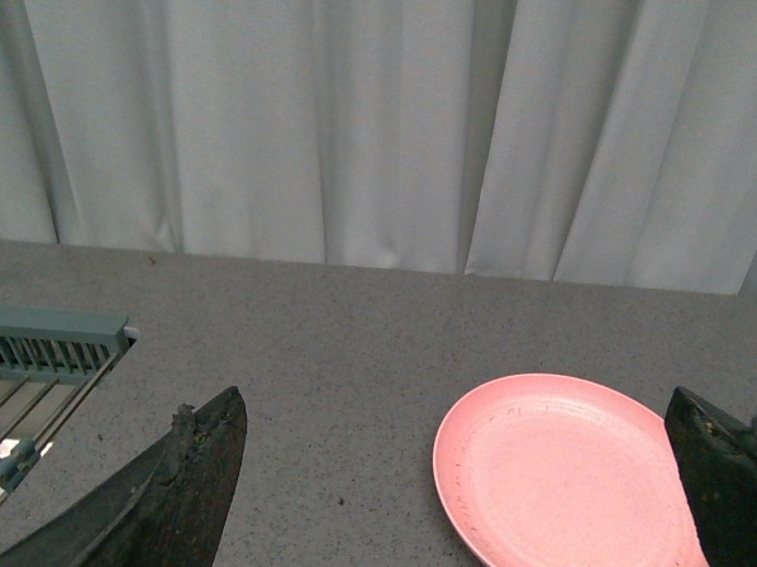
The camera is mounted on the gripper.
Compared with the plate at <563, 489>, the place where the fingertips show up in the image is higher.
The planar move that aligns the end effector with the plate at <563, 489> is 12.0 centimeters right and 26.4 centimeters down.
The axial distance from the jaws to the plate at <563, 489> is 20.4 centimeters.
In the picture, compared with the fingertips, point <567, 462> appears lower.
